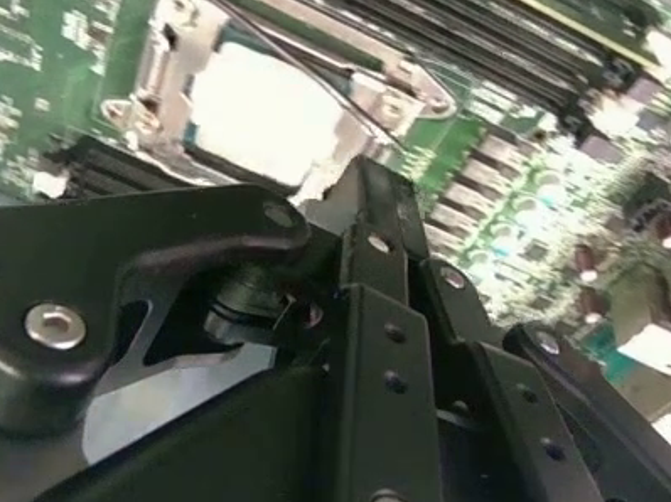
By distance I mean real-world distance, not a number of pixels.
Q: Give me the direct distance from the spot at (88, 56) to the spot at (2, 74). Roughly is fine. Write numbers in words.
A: four centimetres
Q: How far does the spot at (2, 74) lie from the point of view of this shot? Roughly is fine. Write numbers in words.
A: twenty-three centimetres
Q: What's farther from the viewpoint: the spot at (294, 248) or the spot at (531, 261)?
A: the spot at (531, 261)
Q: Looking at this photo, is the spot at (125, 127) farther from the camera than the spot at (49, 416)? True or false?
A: true
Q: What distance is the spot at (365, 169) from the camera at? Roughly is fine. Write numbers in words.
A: fifteen centimetres
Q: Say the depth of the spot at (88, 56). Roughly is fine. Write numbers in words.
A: twenty-two centimetres
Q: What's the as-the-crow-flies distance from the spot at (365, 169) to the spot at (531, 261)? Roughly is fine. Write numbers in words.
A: twelve centimetres
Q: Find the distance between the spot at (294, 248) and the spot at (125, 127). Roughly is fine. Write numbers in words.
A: fifteen centimetres
